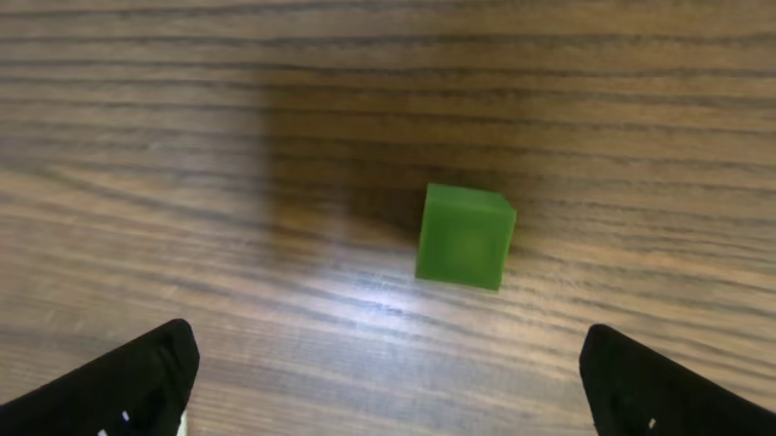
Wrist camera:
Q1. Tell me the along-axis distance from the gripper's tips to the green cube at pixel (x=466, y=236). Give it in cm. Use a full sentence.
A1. Only counting the approach direction, the green cube at pixel (x=466, y=236) is forward of the fingertip plane by 2.8cm.

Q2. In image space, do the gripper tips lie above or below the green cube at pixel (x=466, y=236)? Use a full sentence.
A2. The gripper tips appear below the green cube at pixel (x=466, y=236) in the frame.

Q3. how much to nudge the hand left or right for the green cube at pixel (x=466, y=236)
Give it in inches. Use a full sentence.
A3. With respect to the gripper tips, the lateral displacement of the green cube at pixel (x=466, y=236) is 0.9in right.

